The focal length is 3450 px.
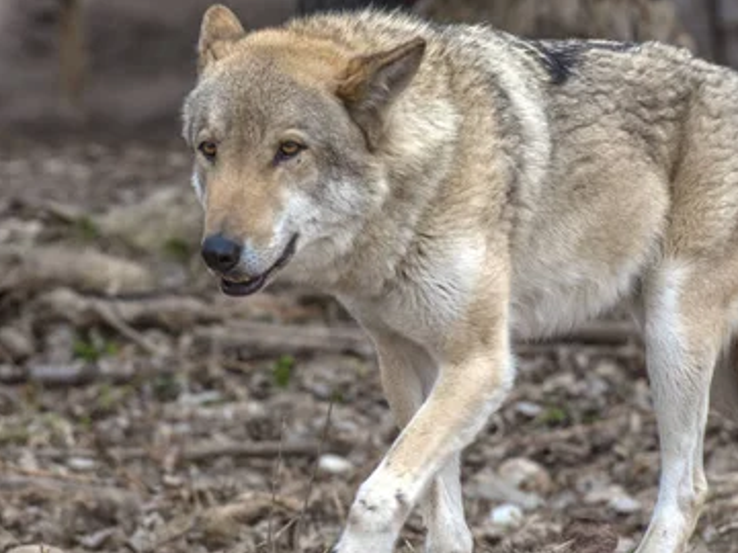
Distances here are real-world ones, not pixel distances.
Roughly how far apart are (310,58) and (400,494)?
1289 millimetres

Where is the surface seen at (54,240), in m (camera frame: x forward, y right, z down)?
(15.94, -1.45, -0.17)

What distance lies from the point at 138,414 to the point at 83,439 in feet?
1.88

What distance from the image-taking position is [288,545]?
1049cm

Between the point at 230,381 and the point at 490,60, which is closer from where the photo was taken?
the point at 490,60

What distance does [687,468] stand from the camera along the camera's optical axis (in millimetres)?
9362

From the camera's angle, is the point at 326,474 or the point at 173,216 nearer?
the point at 326,474

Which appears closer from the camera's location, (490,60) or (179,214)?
(490,60)

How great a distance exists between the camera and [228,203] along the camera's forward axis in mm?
7995

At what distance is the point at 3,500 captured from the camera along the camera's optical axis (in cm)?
1188

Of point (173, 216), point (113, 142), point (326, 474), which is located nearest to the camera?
point (326, 474)

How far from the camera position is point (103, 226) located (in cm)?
1593

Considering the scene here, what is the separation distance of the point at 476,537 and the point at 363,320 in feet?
9.03

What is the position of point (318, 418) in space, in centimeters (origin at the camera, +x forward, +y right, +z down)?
(1370, -20, 57)

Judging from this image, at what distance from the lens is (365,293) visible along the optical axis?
28.2 ft

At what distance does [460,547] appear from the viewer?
28.6 ft

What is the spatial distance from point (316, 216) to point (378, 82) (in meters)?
0.37

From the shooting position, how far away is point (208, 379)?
14351mm

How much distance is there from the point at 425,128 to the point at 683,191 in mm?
1297

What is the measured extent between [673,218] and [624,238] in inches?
8.1

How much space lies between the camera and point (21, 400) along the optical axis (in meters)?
13.8

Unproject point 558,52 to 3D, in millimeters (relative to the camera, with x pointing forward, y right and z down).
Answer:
(9836, 541, -640)

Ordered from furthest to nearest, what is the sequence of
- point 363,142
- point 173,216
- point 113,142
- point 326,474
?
point 113,142 → point 173,216 → point 326,474 → point 363,142
